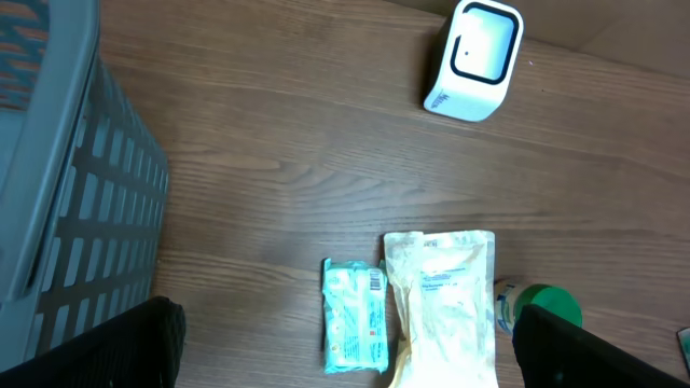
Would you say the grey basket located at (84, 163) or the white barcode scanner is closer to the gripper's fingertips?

grey basket

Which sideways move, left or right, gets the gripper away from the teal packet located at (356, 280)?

left

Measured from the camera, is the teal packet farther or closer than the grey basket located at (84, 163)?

farther

